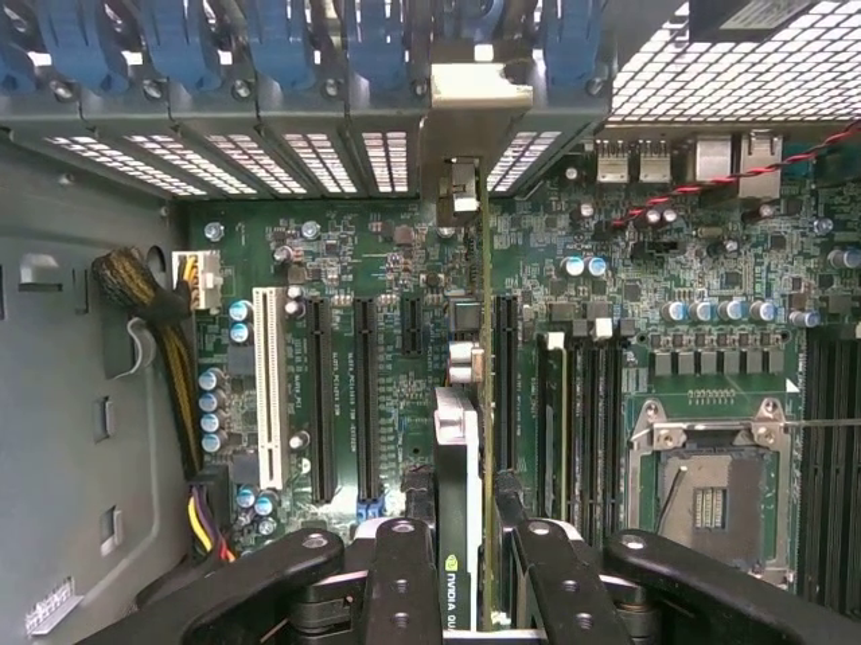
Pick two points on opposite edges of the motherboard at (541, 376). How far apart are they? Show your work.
Physical span ≈ 27.3 cm
Edge pixels: (201, 376), (809, 376)
Span in the image = 809 − 201 = 608 px
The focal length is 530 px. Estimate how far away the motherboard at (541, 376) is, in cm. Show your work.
Depth = focal length × physical span / span in the image = 530 × 27.3 / 608 = 23.8 cm
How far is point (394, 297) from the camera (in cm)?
23.4
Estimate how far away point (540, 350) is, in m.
0.234
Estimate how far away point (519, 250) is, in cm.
23.4
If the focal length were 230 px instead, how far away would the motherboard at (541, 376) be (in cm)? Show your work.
Depth = focal length × physical span / span in the image = 230 × 27.3 / 608 = 10.3 cm
